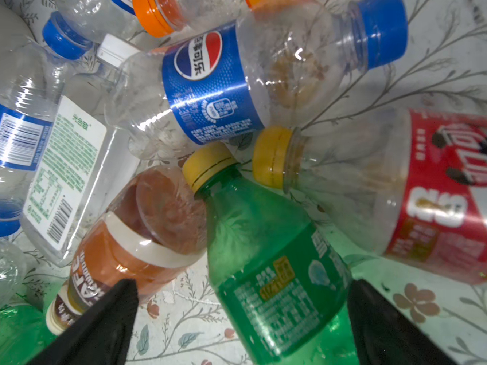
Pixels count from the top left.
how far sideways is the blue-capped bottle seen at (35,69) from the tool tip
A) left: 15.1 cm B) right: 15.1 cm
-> A
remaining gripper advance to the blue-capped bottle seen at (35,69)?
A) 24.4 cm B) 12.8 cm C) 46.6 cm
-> B
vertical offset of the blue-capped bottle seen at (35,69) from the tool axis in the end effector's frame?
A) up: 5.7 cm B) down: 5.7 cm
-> A
